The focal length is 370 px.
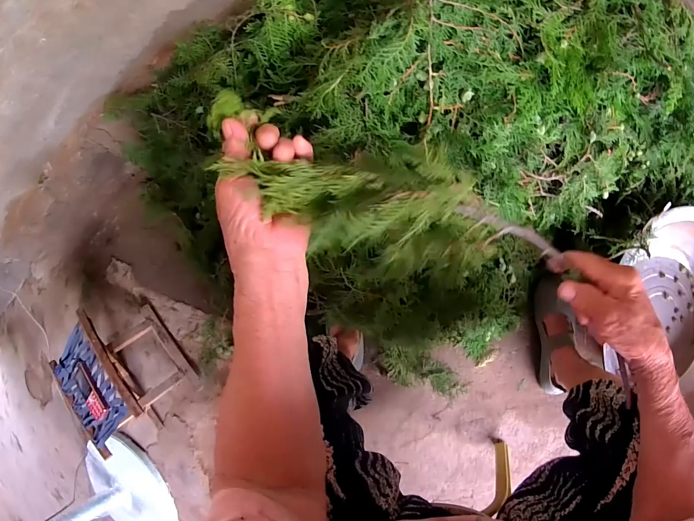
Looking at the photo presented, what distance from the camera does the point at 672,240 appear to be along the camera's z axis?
0.560 metres

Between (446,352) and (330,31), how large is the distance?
626 millimetres

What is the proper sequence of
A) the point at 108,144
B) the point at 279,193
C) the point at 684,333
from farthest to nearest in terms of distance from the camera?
the point at 108,144 → the point at 684,333 → the point at 279,193

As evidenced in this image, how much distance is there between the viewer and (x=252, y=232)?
25.6cm

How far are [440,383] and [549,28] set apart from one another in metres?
0.653

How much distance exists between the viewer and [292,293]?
0.885 ft

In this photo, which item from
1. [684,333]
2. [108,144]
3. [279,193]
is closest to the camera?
[279,193]

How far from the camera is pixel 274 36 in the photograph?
0.500 m

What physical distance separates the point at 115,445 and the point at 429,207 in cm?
104.1

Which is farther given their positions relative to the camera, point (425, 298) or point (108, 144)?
point (108, 144)

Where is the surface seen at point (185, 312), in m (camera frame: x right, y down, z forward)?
(-0.395, 0.124, 0.840)

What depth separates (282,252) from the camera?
26.4cm

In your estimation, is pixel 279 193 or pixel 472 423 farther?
pixel 472 423

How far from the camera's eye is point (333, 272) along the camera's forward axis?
0.520 meters

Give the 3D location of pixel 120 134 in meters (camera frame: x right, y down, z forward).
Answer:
(-0.539, -0.290, 0.718)

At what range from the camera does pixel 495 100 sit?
1.397 feet

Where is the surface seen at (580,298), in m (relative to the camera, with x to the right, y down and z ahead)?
(0.197, 0.033, 0.271)

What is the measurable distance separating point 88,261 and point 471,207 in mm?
1065

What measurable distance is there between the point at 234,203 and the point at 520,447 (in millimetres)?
726

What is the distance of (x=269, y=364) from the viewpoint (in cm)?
25.8

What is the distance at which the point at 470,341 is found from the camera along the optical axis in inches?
27.02

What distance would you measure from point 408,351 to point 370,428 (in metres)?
0.191
